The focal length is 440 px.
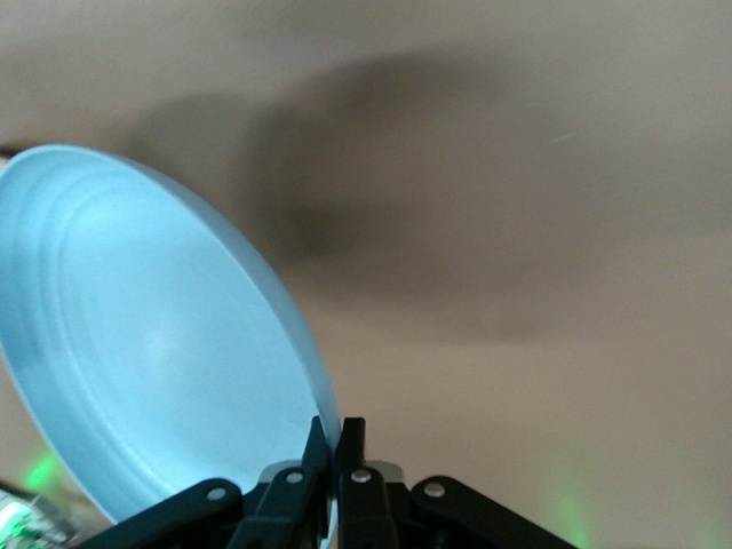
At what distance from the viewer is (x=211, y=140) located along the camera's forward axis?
27.4 centimetres

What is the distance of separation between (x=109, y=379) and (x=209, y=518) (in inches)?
4.85

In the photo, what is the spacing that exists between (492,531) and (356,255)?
0.225 metres

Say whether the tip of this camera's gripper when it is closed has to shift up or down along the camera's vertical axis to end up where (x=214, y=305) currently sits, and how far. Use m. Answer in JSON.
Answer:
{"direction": "up", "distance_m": 0.049}

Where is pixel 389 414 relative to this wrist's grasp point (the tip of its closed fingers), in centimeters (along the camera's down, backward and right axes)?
(6.7, -24.2, 3.0)

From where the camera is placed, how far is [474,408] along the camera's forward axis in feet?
1.235

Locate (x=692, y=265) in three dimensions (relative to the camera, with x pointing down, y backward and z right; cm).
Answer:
(-0.6, -25.6, 18.9)

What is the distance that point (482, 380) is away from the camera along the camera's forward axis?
1.157 ft

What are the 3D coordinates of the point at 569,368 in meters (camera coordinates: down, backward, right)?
(0.068, -0.326, 0.148)

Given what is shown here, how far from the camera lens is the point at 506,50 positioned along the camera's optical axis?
211 millimetres

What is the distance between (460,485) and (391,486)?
0.019 metres

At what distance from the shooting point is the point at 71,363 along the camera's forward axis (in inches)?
7.66

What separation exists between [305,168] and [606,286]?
0.662 ft

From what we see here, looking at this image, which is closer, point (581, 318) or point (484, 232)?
point (484, 232)

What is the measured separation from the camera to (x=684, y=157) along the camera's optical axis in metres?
0.223

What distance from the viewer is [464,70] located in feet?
0.725

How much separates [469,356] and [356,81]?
21.3 centimetres

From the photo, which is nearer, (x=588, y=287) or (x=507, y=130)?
(x=507, y=130)

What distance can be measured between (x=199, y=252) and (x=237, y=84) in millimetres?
142

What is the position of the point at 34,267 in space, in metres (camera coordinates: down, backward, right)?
(-0.004, -0.174, -0.133)

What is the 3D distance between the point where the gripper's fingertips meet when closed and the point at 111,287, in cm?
10.8

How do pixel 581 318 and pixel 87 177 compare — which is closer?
pixel 87 177

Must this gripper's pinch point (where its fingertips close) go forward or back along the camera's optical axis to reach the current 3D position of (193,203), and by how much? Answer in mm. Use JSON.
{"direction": "back", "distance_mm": 32}

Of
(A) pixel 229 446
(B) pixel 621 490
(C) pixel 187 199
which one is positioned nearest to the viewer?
(C) pixel 187 199

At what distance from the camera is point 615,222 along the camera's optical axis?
0.823ft

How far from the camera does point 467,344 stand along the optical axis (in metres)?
0.333

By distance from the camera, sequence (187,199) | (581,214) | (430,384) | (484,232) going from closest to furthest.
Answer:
(187,199)
(581,214)
(484,232)
(430,384)
